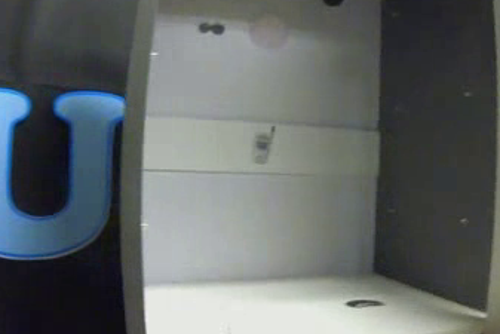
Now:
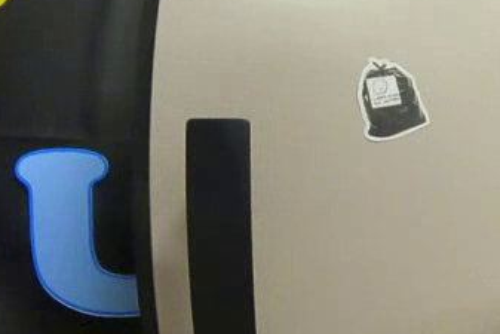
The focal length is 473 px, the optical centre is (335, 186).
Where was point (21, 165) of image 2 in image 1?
out of view
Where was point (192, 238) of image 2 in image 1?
moved
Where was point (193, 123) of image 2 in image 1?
moved
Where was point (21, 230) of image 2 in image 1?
out of view
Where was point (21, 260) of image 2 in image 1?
out of view
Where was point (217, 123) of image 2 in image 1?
moved
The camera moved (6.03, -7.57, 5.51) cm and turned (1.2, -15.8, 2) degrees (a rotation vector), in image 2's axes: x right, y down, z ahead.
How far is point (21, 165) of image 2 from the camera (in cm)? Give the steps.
Same point in image 1: out of view, so can't triangulate
Depth ≈ 63.2 cm
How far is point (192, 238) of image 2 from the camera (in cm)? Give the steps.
Same point in image 1: it moved, so can't triangulate
Depth ≈ 25.4 cm
